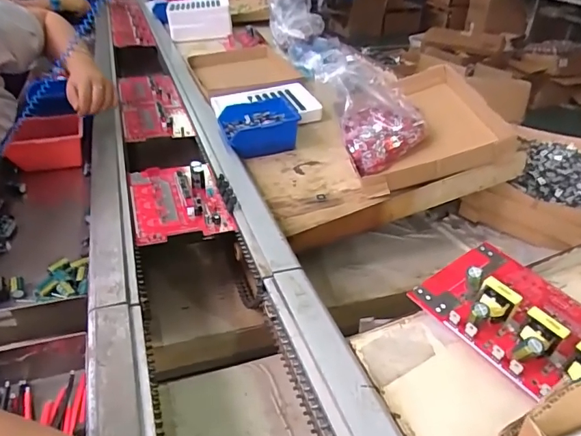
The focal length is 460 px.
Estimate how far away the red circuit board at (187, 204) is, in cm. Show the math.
Opposite edges: (135, 233), (233, 218)
True size ~ 14.4 cm
Apparent size = sqrt((233 - 135)**2 + (233 - 218)**2) = 99 px
Distance = focal length * true size / apparent size = 460 * 14.4 / 99 = 66.9 cm
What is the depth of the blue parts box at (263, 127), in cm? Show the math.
Opposite edges: (221, 130), (300, 117)
True size ~ 14.7 cm
Apparent size = sqrt((300 - 221)**2 + (130 - 117)**2) = 80 px
Distance = focal length * true size / apparent size = 460 * 14.7 / 80 = 84.5 cm
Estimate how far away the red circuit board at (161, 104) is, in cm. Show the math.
Opposite edges: (124, 136), (193, 128)
True size ~ 15.5 cm
Apparent size = sqrt((193 - 124)**2 + (136 - 128)**2) = 69 px
Distance = focal length * true size / apparent size = 460 * 15.5 / 69 = 103.3 cm
